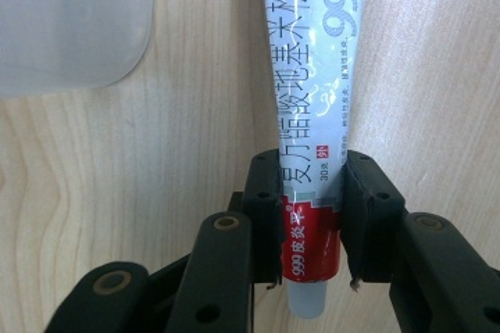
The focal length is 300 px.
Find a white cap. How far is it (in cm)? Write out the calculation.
Pixel: (307, 293)
Opposite edges: (289, 298), (324, 301)
Span in the image = √((324 - 289)² + (301 - 298)²) = 35 px
Actual span ≈ 1.0 cm
Depth = focal length × actual span / span in the image = 300 × 1.0 / 35 = 8.6 cm
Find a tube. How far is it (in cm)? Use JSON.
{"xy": [313, 25], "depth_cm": 6.7}
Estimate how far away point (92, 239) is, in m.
0.143
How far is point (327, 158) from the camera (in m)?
0.076
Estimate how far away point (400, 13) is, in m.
0.108
